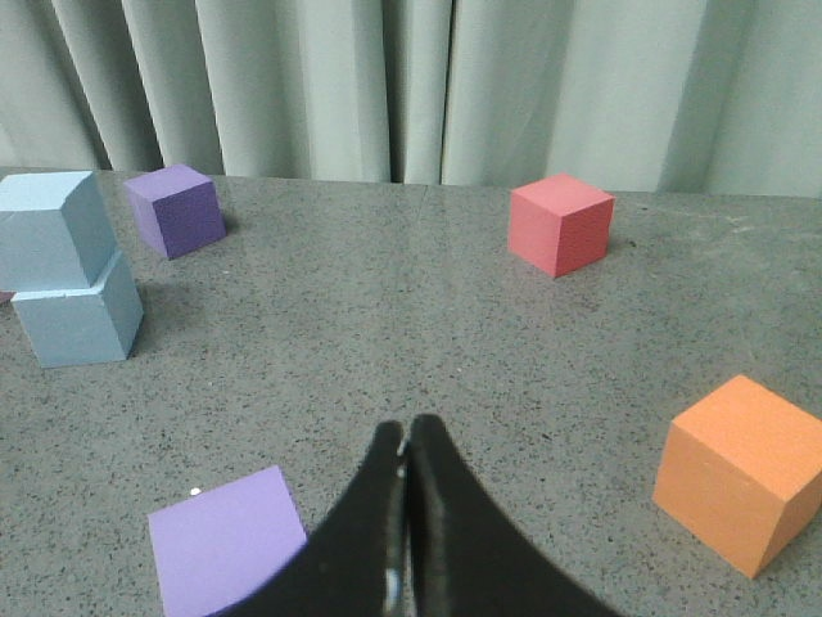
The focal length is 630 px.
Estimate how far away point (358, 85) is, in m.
0.650
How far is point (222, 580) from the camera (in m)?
0.257
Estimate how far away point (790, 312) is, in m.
0.490
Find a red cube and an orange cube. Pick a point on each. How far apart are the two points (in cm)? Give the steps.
Red cube: pixel (560, 215), depth ≈ 50.6 cm
Orange cube: pixel (740, 468), depth ≈ 29.4 cm
Offset across the image ≈ 14.6 cm
Depth offset = 50.6 - 29.4 = 21.2 cm
Distance = √(offset across the image² + depth offset²) = √(14.6² + 21.2²) = 25.7 cm
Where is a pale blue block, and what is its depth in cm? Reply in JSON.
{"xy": [75, 327], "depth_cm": 44.6}
